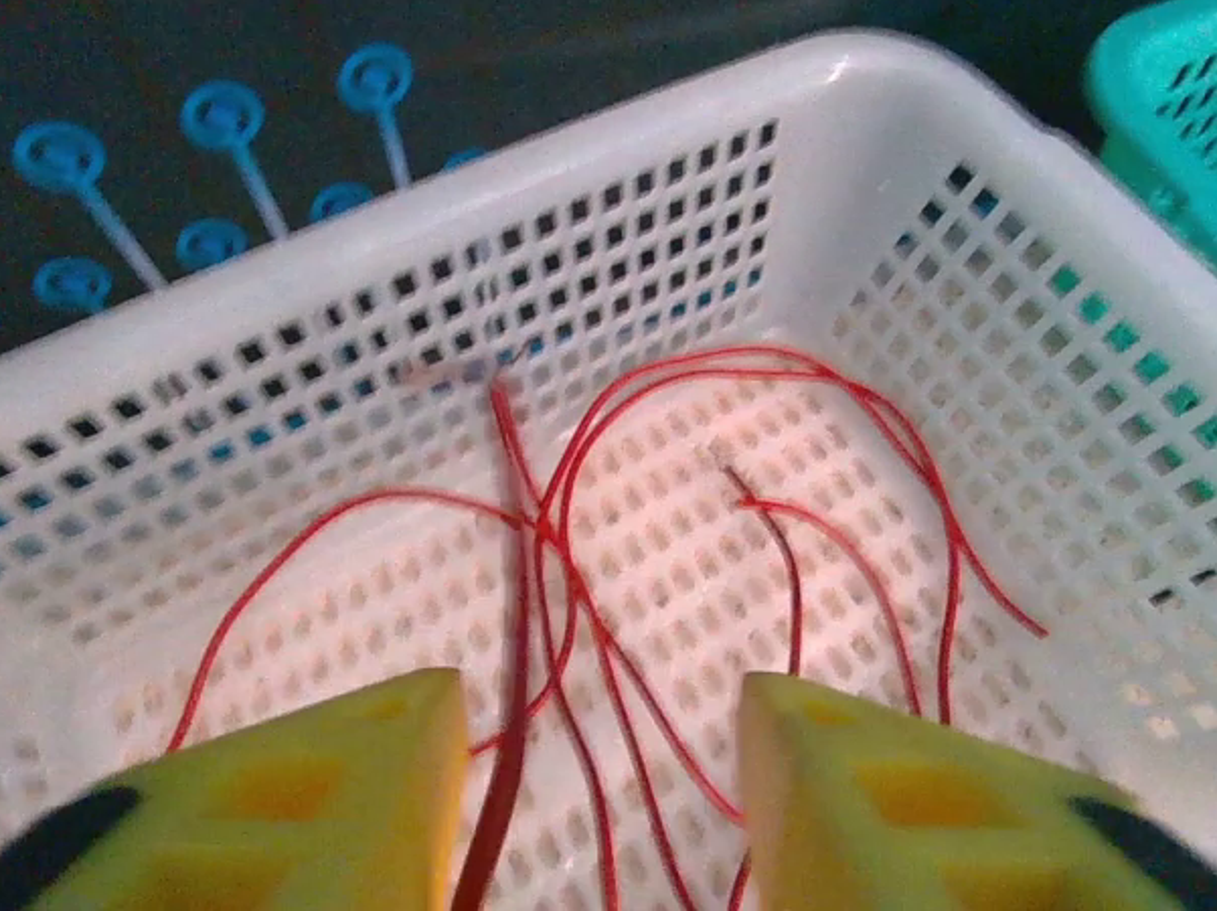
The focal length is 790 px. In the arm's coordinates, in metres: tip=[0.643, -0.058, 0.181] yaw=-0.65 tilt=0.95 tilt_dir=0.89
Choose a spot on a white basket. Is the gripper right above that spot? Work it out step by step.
White basket: at (839, 197)
Going straight down, the gripper lands at: (582, 784)
Error right in the image ≈ 0.078 m
Error up in the image ≈ 0.166 m
Image right, in the arm's axes = (cos(yaw), sin(yaw)) = (cos(-0.65), sin(-0.65)) = (0.796, -0.605)
Image up, in the arm's axes = (-sin(yaw), cos(yaw)) = (0.605, 0.796)
Move = error right * image right + error up * image up = 0.078 * (0.796, -0.605) + 0.166 * (0.605, 0.796) = (0.163, 0.085) m
Goal = tip + move = (0.643, -0.058) + (0.163, 0.085) = (0.806, 0.027) m
Distance to move = sqrt(0.163^2 + 0.085^2) = 0.184 m
Lined up (within 0.02 m)? 0.184 >= 0.02, so no
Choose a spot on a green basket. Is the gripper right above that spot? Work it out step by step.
Green basket: at (1163, 65)
Going straight down, the gripper lands at: (582, 784)
Error right in the image ≈ 0.170 m
Error up in the image ≈ 0.191 m
Image right, in the arm's axes = (cos(yaw), sin(yaw)) = (cos(-0.65), sin(-0.65)) = (0.796, -0.605)
Image up, in the arm's axes = (-sin(yaw), cos(yaw)) = (0.605, 0.796)
Move = error right * image right + error up * image up = 0.170 * (0.796, -0.605) + 0.191 * (0.605, 0.796) = (0.251, 0.049) m
Goal = tip + move = (0.643, -0.058) + (0.251, 0.049) = (0.894, -0.009) m
Distance to move = sqrt(0.251^2 + 0.049^2) = 0.256 m
Lined up (within 0.02 m)? 0.256 >= 0.02, so no
